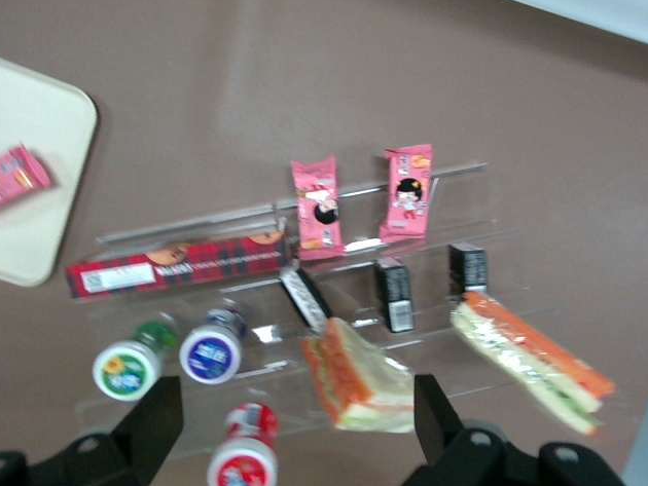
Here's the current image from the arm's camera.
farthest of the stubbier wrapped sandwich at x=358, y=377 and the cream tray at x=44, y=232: cream tray
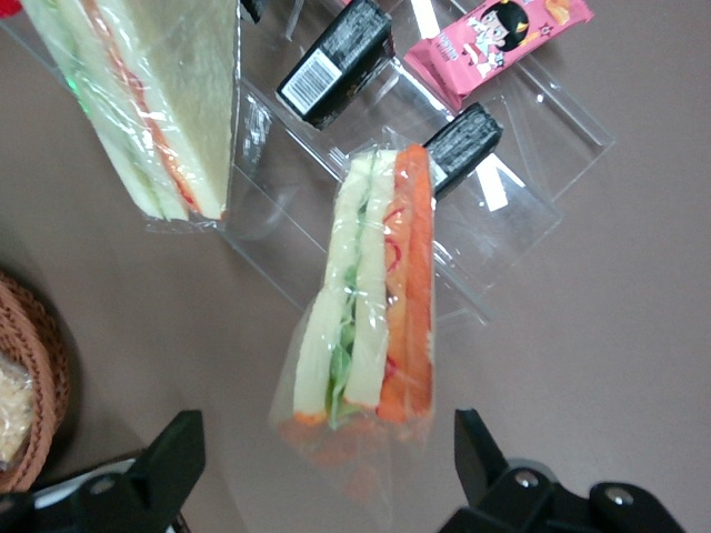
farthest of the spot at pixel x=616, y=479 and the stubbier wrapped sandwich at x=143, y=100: spot at pixel x=616, y=479
